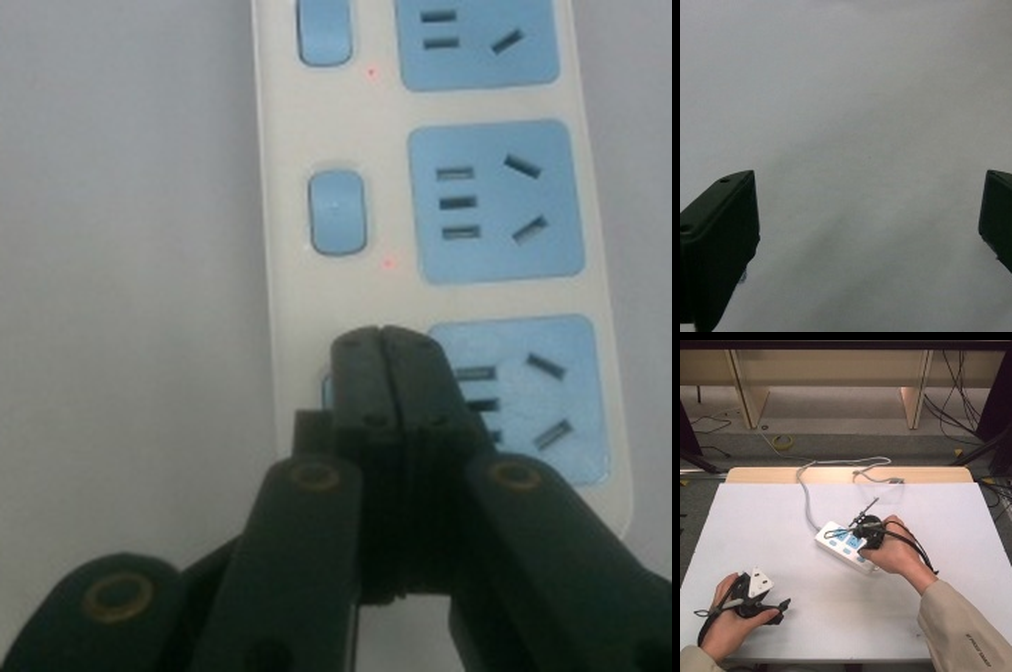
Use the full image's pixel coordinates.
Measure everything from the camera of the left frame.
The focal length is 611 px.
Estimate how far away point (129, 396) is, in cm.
15.2
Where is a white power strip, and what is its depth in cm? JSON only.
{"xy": [295, 169], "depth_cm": 13.2}
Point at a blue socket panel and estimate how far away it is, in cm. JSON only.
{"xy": [497, 202], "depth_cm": 12.9}
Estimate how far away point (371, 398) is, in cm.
8.6
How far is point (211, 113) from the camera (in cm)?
16.1
